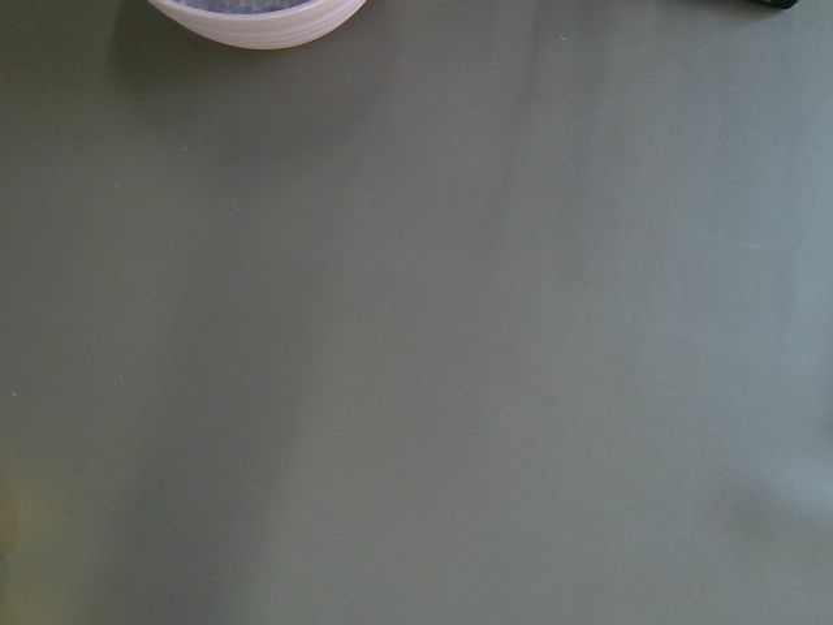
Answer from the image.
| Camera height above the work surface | 16.2 inches |
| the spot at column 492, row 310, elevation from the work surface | 0.0 inches |
